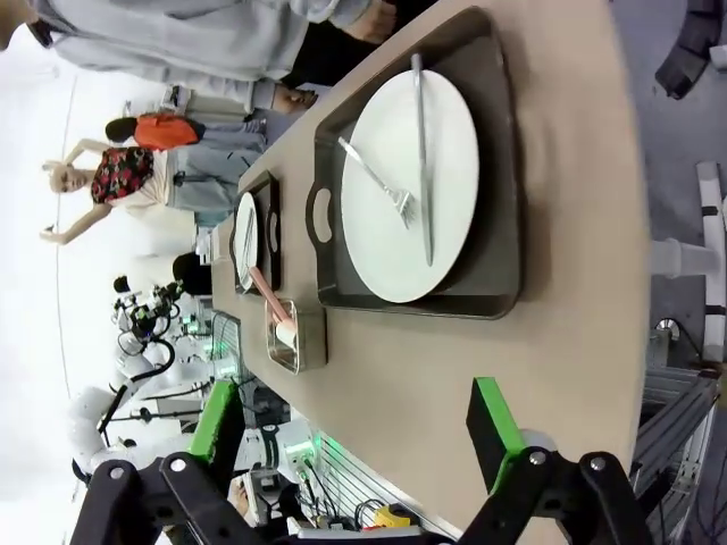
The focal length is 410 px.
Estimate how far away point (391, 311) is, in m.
0.463
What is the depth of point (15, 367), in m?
3.091
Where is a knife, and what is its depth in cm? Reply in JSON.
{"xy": [425, 181], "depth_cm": 41.2}
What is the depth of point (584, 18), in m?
0.247
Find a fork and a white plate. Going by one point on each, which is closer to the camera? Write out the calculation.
Fork: at (402, 199), depth ≈ 45.5 cm
White plate: at (245, 210), depth ≈ 111.4 cm
Comparison: 45.5 < 111.4
Closer: fork
